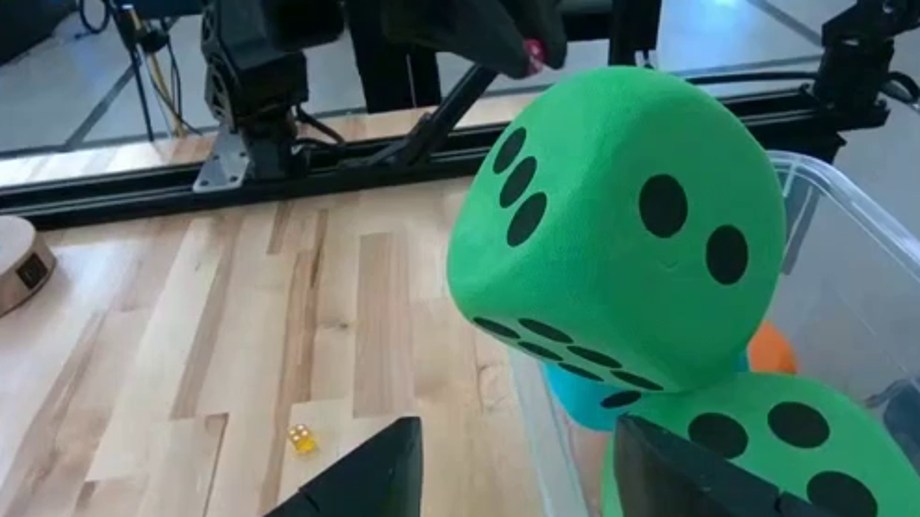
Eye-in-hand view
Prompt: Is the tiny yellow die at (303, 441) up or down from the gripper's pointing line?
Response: Down.

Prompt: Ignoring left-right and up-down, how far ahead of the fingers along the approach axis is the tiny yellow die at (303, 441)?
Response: 25.0 cm.

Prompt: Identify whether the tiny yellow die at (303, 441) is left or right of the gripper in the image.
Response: Left.

